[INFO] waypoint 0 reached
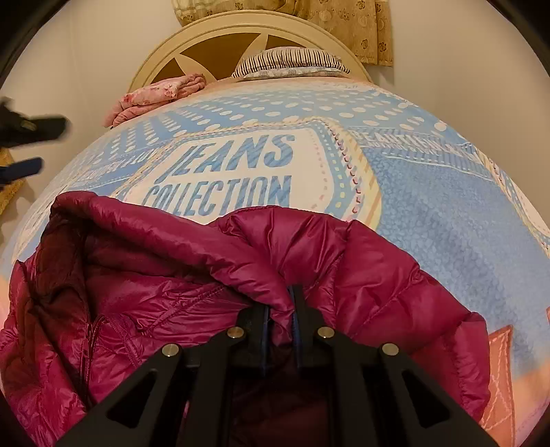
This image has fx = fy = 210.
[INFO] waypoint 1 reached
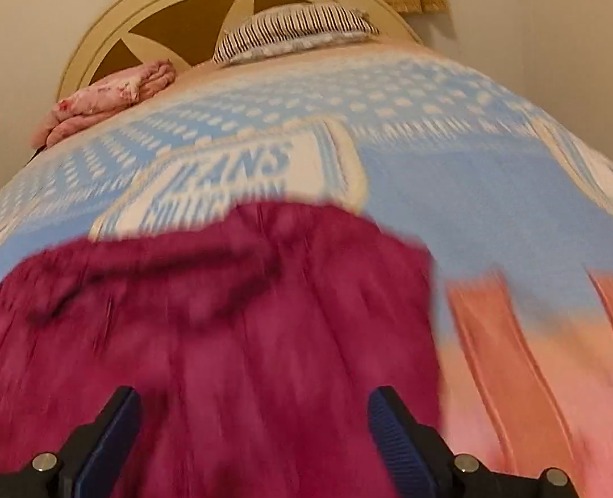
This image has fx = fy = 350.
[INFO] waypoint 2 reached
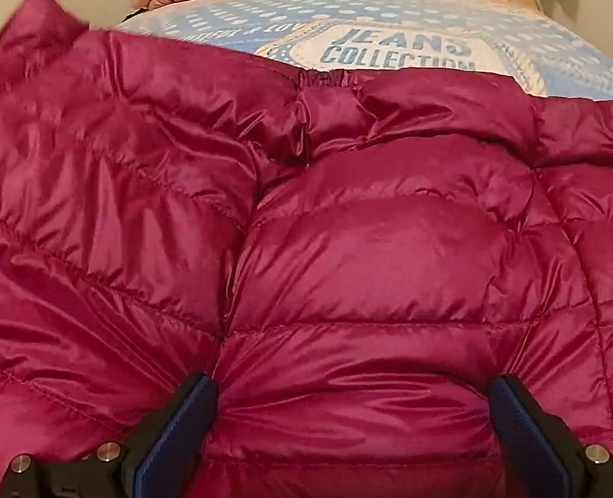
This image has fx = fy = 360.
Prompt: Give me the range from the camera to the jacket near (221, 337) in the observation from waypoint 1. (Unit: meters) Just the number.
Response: 0.193

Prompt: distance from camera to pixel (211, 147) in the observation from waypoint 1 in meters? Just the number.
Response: 0.512

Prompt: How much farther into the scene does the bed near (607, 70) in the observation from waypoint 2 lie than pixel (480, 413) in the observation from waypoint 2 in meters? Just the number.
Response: 0.315

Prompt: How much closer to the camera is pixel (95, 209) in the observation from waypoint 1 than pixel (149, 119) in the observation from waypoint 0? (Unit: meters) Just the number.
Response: 0.159

